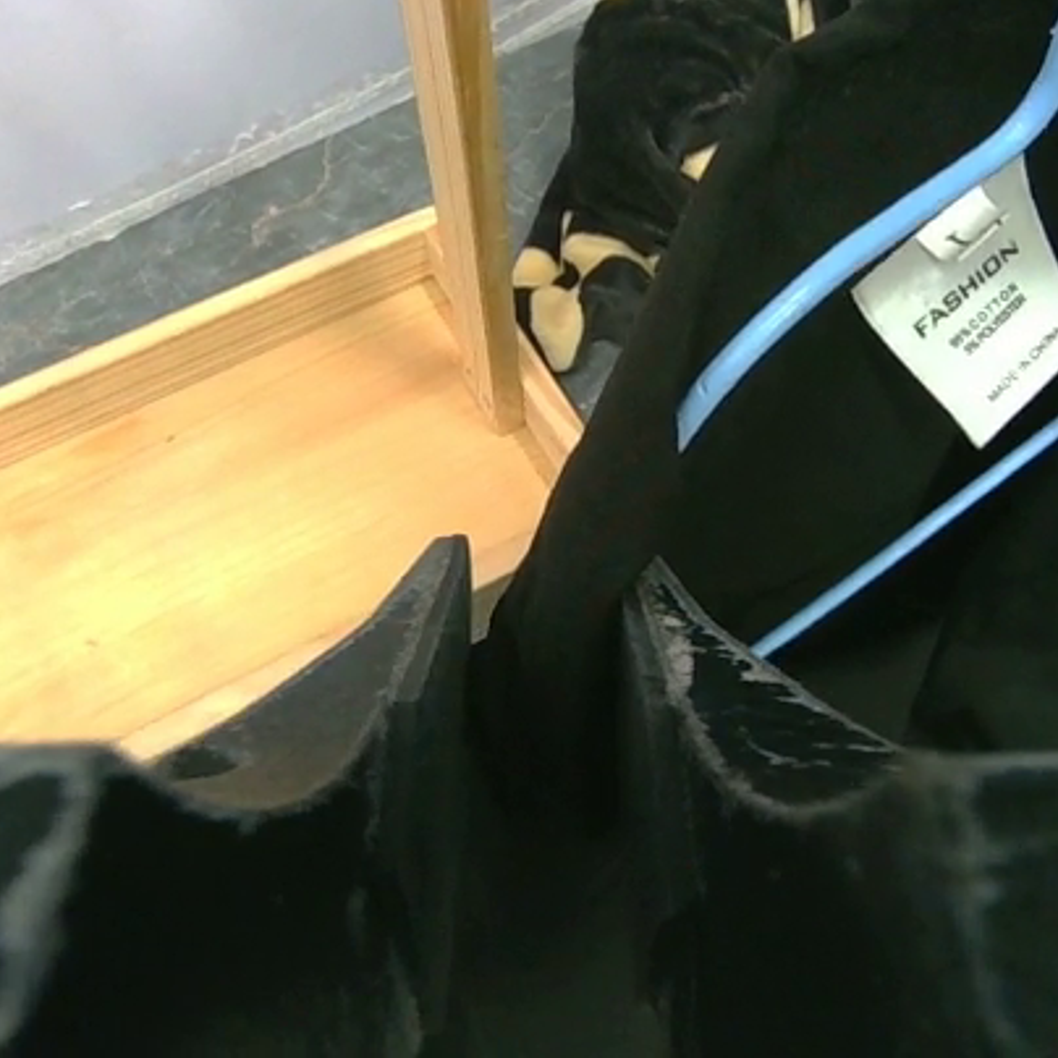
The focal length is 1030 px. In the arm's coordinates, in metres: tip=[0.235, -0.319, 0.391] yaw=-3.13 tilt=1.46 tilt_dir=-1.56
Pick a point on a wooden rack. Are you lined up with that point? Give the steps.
Wooden rack: at (449, 90)
Going straight down, the gripper lands at: (539, 559)
Gap right in the image ≈ -0.034 m
Gap up in the image ≈ 0.236 m
Image right, in the arm's axes = (cos(yaw), sin(yaw)) = (cos(-3.13), sin(-3.13)) = (-1.000, -0.012)
Image up, in the arm's axes = (-sin(yaw), cos(yaw)) = (0.012, -1.000)
Move = gap right × image right + gap up × image up = -0.034 × (-1.000, -0.012) + 0.236 × (0.012, -1.000) = (0.037, -0.236) m
Target = tip + move = (0.235, -0.319) + (0.037, -0.236) = (0.272, -0.555) m
Length of the move = √(0.037² + (-0.236)²) = 0.239 m
Lined up (within 0.02 m)? 0.239 ≥ 0.02, so no
